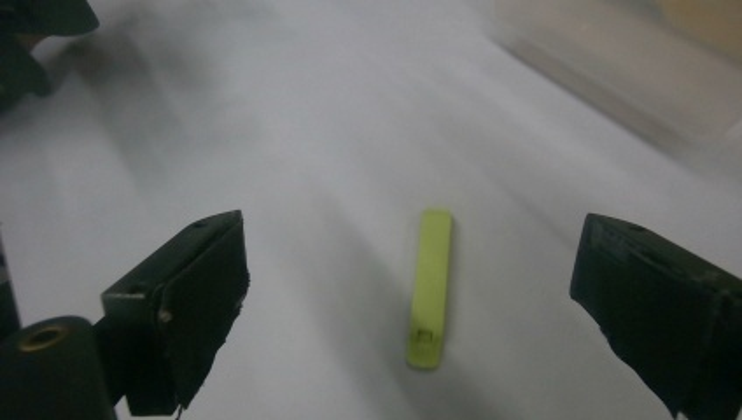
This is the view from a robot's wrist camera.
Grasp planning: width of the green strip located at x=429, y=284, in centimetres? 1.4cm.
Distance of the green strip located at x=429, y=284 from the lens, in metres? 0.158m.
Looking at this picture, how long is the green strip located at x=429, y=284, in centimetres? 6.6cm.
